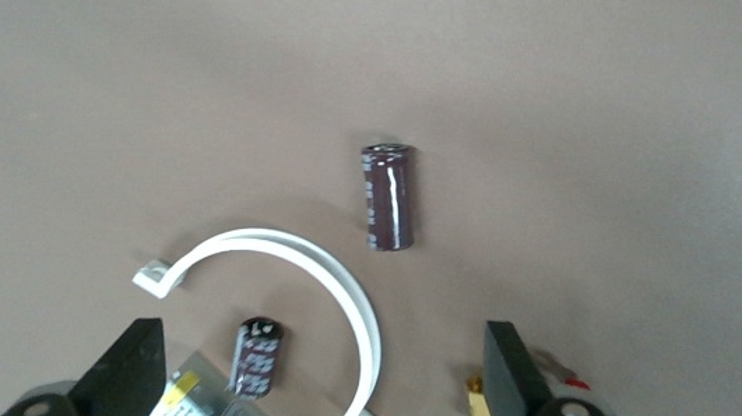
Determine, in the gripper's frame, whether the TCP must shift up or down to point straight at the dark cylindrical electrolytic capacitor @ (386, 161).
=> up
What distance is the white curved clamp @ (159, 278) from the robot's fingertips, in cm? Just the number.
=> 25.3
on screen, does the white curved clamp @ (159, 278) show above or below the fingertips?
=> above
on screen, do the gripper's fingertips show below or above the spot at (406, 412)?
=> above
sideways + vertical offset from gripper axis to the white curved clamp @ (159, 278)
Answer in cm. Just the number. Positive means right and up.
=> -12.9, -5.0
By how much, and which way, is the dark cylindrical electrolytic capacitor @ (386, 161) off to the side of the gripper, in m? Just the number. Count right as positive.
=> +0.027
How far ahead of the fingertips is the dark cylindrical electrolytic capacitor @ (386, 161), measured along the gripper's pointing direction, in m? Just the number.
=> 0.158
